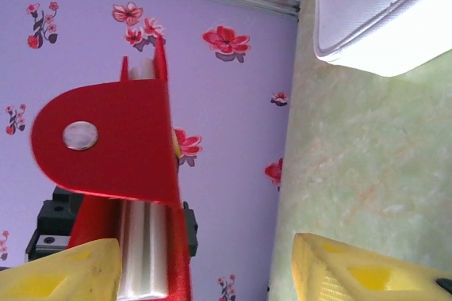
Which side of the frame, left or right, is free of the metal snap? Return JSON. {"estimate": "right"}
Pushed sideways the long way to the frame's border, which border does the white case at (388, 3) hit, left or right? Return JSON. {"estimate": "left"}
